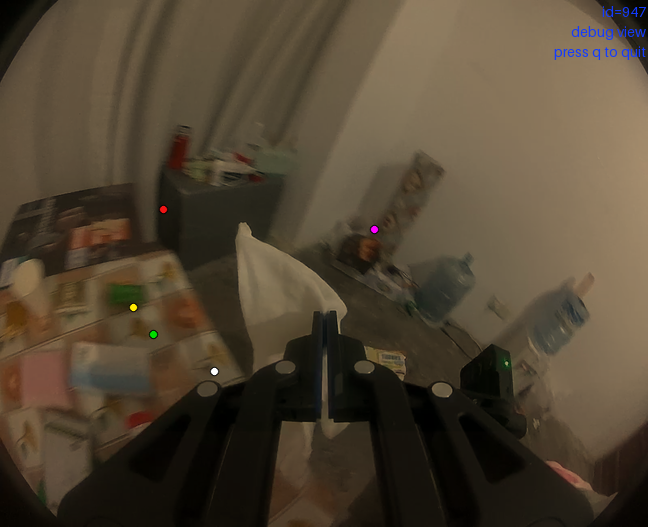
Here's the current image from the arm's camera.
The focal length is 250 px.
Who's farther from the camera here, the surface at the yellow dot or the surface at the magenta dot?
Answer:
the surface at the magenta dot
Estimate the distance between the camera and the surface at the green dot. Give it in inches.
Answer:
12.4in
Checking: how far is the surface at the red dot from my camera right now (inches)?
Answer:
36.7in
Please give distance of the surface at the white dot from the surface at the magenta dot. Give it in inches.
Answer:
54.7in
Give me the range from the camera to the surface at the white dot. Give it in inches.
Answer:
12.7in
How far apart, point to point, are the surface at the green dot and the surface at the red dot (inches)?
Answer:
33.2in
